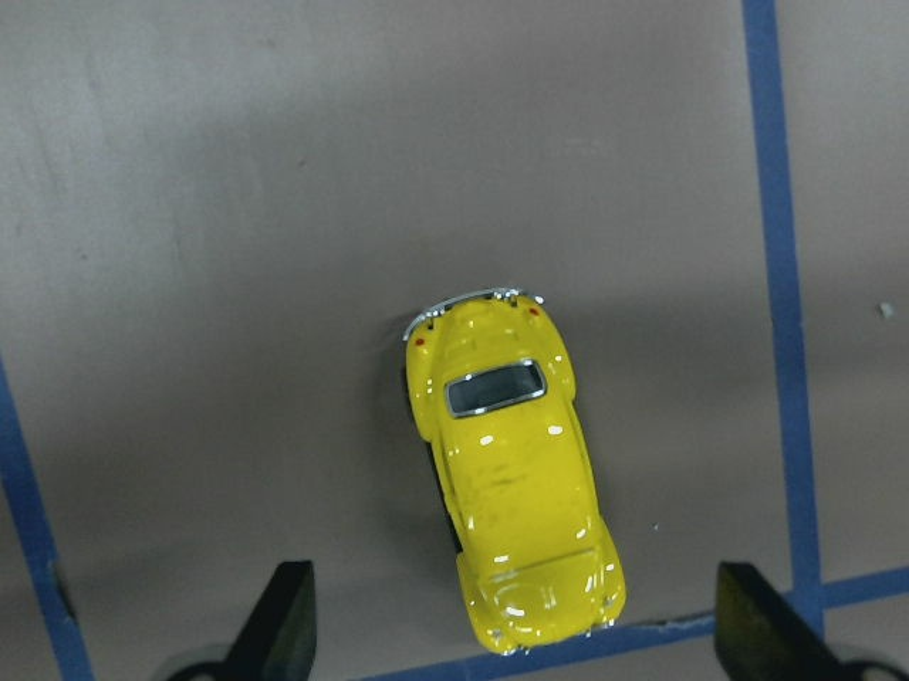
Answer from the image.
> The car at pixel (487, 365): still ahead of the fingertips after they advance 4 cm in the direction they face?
No
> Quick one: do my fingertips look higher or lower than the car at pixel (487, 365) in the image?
Lower
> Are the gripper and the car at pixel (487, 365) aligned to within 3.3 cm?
No
